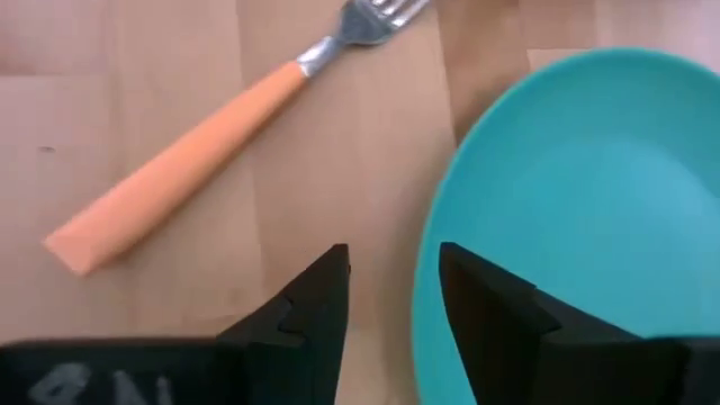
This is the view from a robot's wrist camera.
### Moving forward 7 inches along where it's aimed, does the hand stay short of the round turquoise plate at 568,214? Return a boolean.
False

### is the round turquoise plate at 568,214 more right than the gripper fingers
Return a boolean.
True

